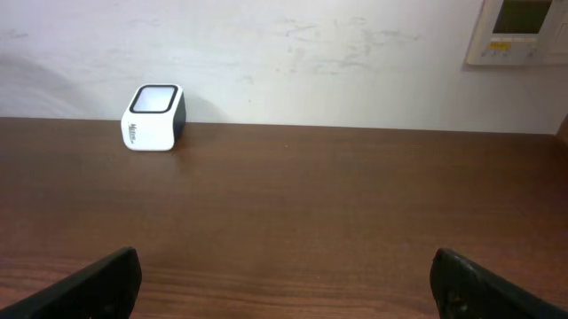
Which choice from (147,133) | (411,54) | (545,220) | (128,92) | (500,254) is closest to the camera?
(500,254)

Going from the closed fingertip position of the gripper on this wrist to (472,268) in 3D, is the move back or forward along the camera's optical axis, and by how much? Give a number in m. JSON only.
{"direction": "back", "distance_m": 0.019}

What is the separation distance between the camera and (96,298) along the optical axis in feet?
0.247

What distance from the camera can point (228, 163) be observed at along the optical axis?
0.489 metres

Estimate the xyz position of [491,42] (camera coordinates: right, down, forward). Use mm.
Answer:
(385, -212, 523)

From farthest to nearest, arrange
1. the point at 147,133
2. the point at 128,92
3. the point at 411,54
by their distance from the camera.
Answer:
1. the point at 128,92
2. the point at 411,54
3. the point at 147,133

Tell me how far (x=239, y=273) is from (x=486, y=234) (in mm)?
302

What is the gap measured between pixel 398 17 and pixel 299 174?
1.116 ft

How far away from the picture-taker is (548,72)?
21.77 inches

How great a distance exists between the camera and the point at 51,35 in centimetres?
56.3

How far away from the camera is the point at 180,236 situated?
0.339 m

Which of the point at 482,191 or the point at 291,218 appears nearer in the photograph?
the point at 291,218

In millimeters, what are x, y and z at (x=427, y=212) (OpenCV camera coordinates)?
(196, 73, 385)

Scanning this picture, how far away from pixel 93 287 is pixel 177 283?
0.769ft

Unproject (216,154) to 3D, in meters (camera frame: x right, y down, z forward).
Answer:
(-0.116, -0.007, 0.513)

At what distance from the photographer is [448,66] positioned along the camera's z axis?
1.829ft

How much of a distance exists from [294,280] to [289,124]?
40.0 cm

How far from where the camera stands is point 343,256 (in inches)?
12.45

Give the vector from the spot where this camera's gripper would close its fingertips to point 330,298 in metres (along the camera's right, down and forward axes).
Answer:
(0.047, 0.098, 0.177)

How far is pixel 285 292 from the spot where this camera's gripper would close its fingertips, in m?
0.204

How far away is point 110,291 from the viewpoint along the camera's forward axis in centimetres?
8.1

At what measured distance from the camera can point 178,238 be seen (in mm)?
335

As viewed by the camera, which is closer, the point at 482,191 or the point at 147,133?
the point at 482,191

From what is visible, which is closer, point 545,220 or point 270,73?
point 545,220

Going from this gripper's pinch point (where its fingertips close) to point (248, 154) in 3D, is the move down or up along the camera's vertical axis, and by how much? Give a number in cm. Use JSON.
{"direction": "up", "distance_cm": 4.2}

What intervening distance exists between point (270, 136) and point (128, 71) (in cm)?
32.4

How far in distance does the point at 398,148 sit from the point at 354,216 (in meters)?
0.235
